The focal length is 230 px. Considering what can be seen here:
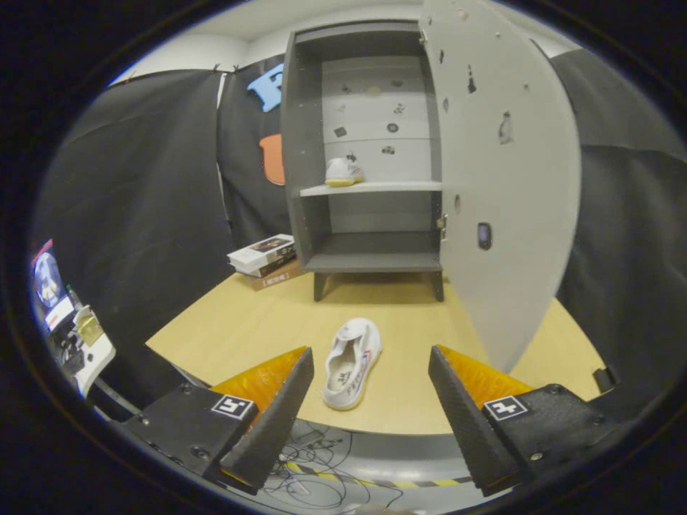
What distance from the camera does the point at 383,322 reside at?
52.7cm

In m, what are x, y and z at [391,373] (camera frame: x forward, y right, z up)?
(0.363, 0.082, -0.241)

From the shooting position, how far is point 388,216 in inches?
30.37

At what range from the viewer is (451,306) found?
54.7 centimetres

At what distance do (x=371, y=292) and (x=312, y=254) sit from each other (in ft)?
0.701

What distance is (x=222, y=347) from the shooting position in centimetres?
44.9

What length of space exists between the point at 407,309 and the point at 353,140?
2.024 ft

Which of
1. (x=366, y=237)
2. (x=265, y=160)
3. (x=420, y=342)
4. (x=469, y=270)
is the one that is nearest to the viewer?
(x=469, y=270)

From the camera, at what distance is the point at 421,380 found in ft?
1.087

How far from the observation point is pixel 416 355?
0.400 m

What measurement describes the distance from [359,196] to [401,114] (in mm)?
366

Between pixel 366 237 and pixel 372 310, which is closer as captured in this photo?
pixel 372 310

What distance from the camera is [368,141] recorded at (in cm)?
65.5

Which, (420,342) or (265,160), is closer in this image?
(420,342)

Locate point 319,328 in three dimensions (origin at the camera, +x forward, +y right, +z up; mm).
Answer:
(525, -60, -193)

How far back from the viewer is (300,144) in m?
0.531

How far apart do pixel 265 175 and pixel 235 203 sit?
0.793 feet

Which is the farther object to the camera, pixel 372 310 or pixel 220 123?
pixel 220 123

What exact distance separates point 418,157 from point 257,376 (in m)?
0.757

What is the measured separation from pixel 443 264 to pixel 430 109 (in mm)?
592

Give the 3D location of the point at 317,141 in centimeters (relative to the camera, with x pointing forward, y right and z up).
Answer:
(62.7, -9.1, 41.2)

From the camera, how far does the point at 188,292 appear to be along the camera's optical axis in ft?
3.242

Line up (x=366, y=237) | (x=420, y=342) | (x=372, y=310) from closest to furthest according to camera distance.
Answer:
(x=420, y=342)
(x=372, y=310)
(x=366, y=237)
